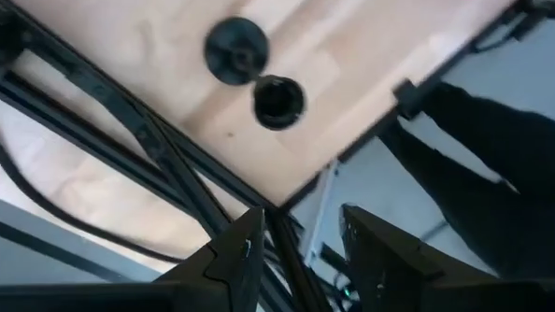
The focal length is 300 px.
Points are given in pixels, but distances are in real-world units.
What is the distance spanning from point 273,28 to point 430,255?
30.4 centimetres

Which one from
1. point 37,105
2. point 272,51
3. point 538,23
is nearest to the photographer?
point 37,105

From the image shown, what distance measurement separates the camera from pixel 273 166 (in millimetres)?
410

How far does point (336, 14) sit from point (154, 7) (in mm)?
189

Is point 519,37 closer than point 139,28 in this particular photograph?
No

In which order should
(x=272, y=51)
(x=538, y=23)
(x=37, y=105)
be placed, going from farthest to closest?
(x=538, y=23), (x=272, y=51), (x=37, y=105)

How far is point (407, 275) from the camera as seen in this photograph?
0.205ft

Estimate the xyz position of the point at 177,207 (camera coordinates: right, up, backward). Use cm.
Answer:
(-12.5, -6.5, -37.4)

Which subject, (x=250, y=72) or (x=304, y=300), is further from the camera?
(x=250, y=72)

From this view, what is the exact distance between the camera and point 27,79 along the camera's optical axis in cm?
27.4

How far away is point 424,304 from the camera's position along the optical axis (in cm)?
5.7

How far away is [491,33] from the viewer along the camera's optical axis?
398 mm

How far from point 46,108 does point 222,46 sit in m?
0.177

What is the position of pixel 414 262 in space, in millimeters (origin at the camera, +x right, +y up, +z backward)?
(29, -23, -64)

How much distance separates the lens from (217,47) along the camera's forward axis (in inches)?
12.34

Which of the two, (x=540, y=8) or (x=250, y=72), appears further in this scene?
(x=540, y=8)

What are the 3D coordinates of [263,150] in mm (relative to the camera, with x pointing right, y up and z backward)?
(-18, 6, -395)

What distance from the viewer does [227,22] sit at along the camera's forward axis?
307 mm

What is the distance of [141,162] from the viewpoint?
32.3 cm

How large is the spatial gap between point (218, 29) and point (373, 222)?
0.278 meters

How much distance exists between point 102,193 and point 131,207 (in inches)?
1.45

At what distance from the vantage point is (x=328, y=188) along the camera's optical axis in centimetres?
41.0
